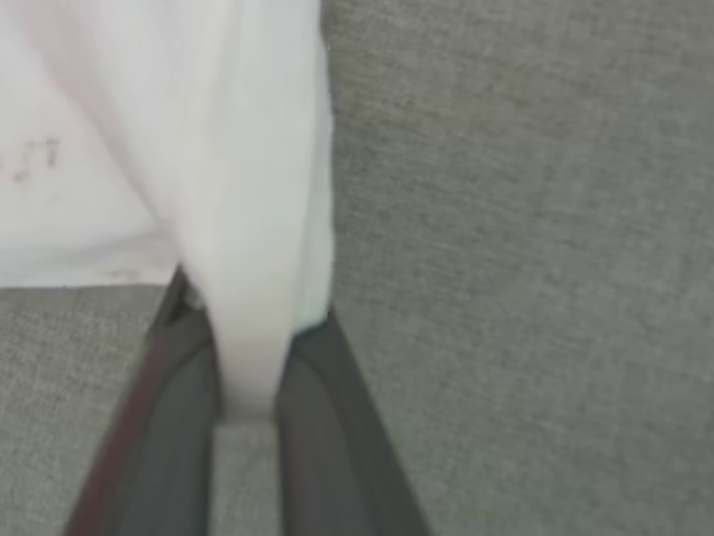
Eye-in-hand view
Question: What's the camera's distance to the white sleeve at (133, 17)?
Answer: Roughly 82mm

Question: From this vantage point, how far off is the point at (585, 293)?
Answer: Roughly 143mm

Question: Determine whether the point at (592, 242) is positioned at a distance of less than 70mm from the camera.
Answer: No

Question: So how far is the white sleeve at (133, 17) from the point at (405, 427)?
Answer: Roughly 99mm

